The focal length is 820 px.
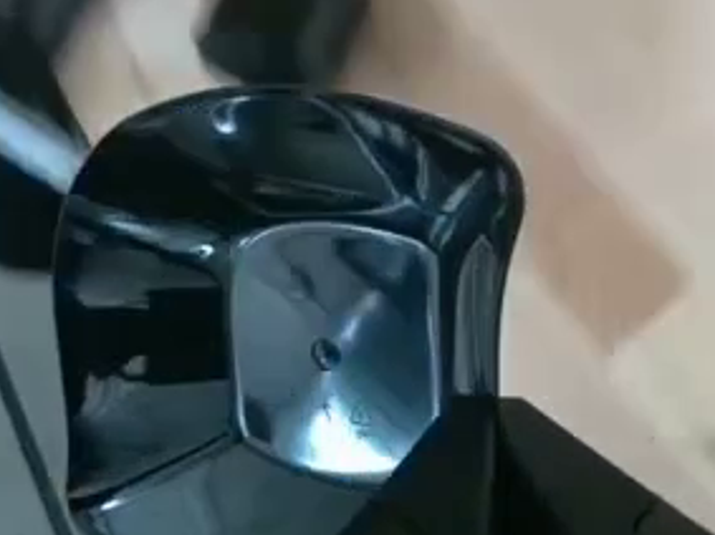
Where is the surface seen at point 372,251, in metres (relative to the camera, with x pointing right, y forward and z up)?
(0.003, 0.130, 0.003)

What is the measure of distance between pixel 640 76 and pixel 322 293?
228 mm

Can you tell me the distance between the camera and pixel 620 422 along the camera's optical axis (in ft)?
1.026

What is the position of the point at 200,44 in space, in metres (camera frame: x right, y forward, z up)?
(-0.078, 0.418, 0.112)

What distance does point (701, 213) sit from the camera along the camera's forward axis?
11.57 inches

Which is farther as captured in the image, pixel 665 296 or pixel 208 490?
pixel 665 296

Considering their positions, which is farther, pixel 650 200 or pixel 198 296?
pixel 650 200

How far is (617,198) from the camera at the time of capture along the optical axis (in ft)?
1.042

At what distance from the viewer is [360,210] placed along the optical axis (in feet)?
0.428

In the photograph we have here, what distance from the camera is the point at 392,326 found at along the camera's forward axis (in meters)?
0.129

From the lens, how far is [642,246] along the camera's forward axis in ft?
1.015

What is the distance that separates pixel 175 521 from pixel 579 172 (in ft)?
0.794

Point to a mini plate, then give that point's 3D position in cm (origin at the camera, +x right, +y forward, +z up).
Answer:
(279,336), at (-1.3, 13.4, -1.1)

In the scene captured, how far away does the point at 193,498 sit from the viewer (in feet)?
0.447

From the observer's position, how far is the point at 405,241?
0.128 m

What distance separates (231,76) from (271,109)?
0.288 m

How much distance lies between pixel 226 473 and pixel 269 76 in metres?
0.290

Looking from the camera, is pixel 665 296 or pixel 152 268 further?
pixel 665 296
